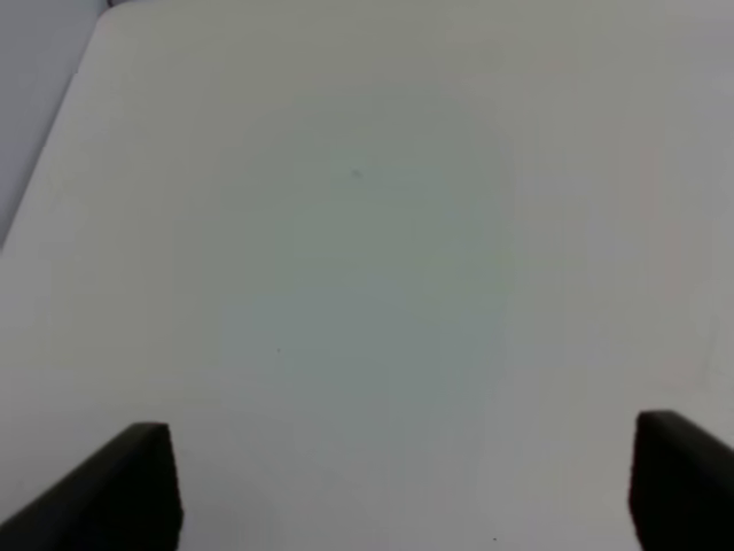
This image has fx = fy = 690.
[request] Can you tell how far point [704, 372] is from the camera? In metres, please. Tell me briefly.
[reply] Depth: 0.336 m.
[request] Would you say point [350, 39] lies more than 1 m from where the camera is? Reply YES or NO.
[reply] NO
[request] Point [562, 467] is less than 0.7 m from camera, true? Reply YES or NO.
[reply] YES
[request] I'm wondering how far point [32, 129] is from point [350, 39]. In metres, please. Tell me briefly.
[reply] Close to 0.236 m.
